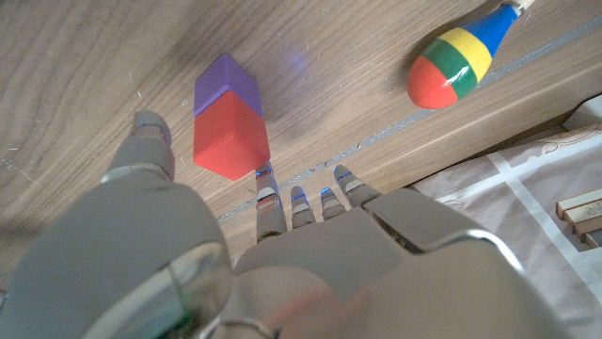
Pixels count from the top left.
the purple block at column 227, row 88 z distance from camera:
6.1 in
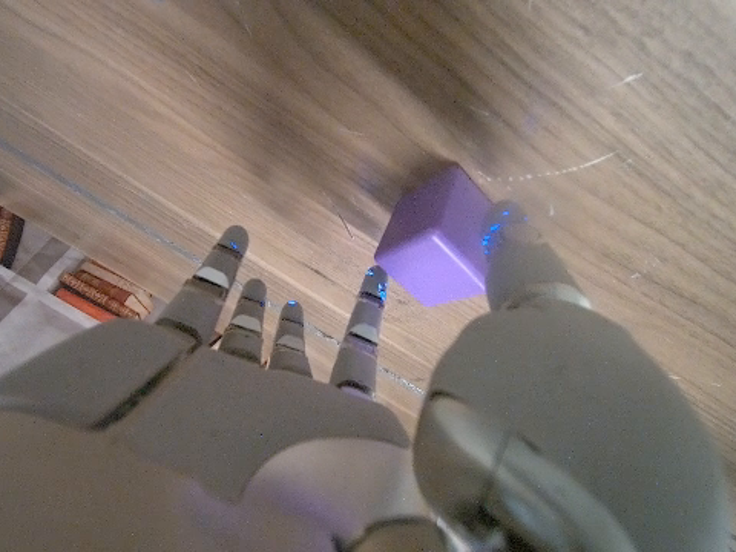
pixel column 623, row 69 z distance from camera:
4.6 in
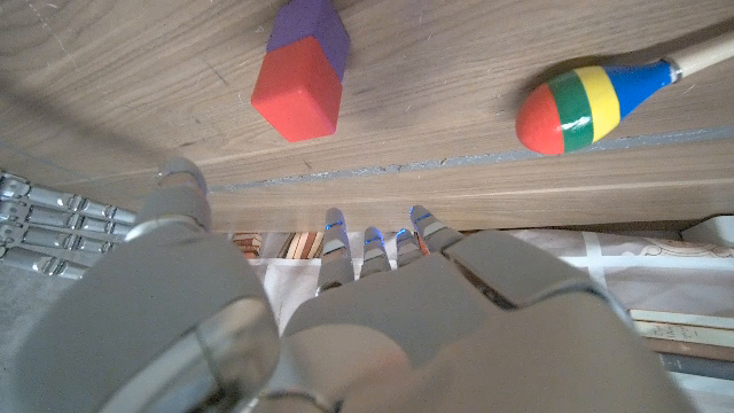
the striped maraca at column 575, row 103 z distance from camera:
7.1 in
